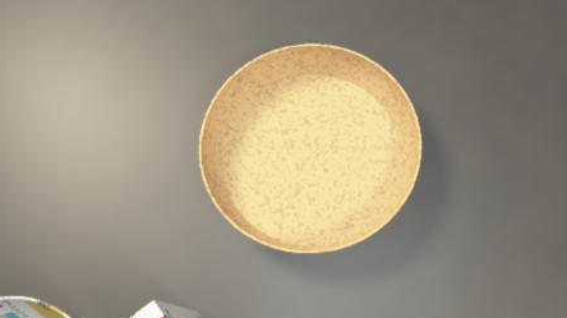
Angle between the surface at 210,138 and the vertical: 14 degrees
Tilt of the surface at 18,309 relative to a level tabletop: 64 degrees
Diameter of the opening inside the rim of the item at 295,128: 15 cm
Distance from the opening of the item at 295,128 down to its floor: 3 cm
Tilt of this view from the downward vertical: 20 degrees
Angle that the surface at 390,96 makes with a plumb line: 18 degrees
